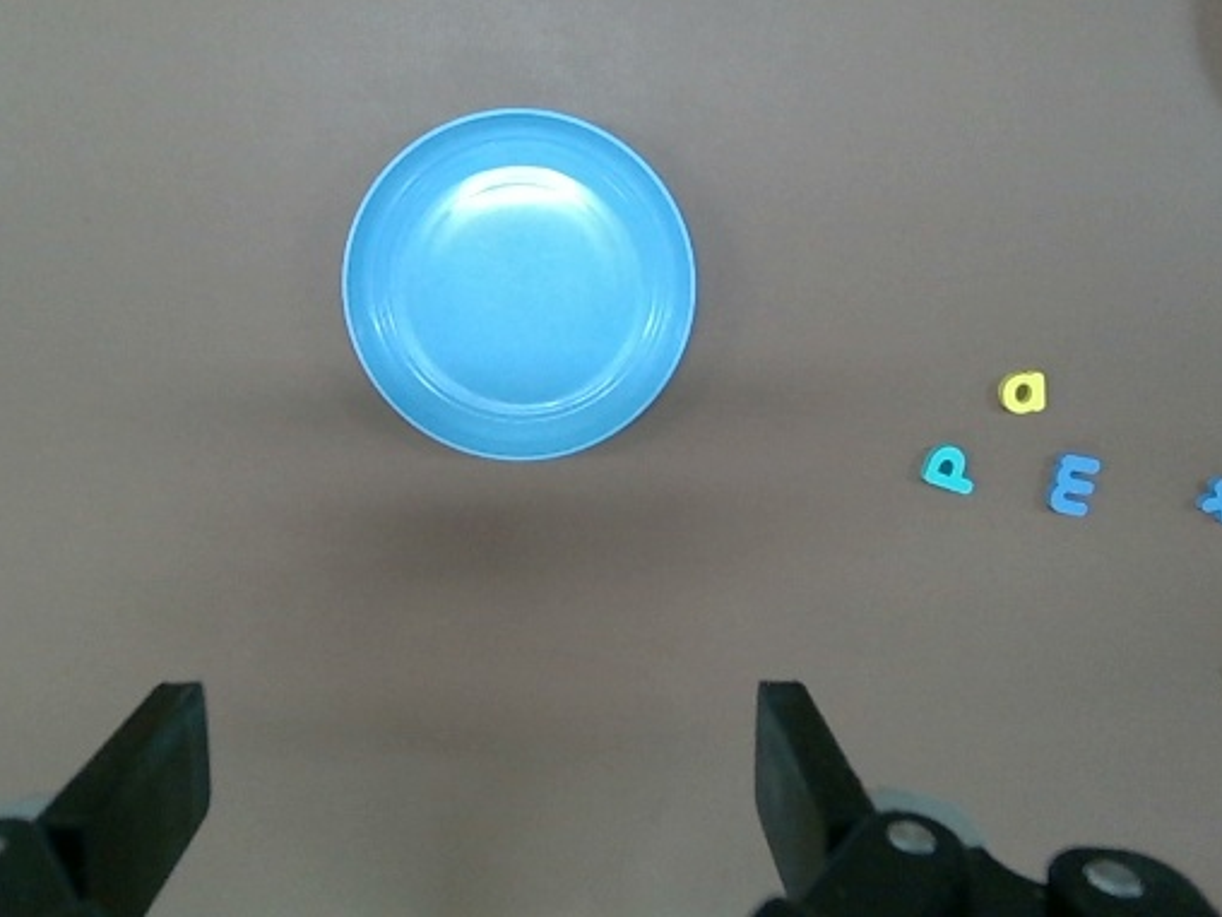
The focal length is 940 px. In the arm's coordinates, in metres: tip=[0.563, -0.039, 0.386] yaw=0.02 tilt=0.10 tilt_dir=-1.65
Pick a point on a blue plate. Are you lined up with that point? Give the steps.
Blue plate: pixel (518, 287)
Spot straight below the gripper: (532, 332)
Gap right in the image ≈ -0.007 m
Gap up in the image ≈ 0.026 m
Image right, in the arm's axes = (cos(yaw), sin(yaw)) = (cos(0.02), sin(0.02)) = (1.000, 0.020)
Image up, in the arm's axes = (-sin(yaw), cos(yaw)) = (-0.020, 1.000)
Move = gap right × image right + gap up × image up = -0.007 × (1.000, 0.020) + 0.026 × (-0.020, 1.000) = (-0.008, 0.026) m
Target = tip + move = (0.563, -0.039) + (-0.008, 0.026) = (0.555, -0.013) m
Distance to move = √((-0.008)² + 0.026²) = 0.027 m
Lined up (within 0.02 m)? 0.027 ≥ 0.02, so no
